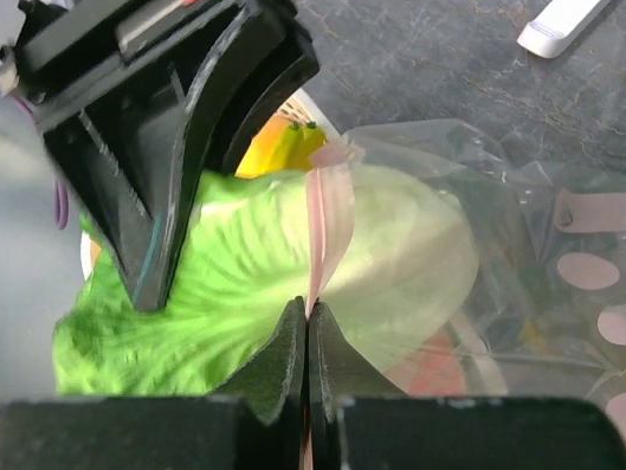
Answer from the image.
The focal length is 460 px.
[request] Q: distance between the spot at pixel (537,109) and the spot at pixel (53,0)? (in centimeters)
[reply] Roughly 67.2 centimeters.
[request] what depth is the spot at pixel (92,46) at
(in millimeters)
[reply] Roughly 162 millimeters.
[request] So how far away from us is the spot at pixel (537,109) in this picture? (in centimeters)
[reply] Roughly 36.4 centimeters.
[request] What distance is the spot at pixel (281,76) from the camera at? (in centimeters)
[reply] Roughly 18.1 centimeters.
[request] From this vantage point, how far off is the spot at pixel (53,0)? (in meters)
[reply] Roughly 0.670 meters.
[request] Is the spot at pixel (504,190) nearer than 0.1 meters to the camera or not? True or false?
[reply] False.
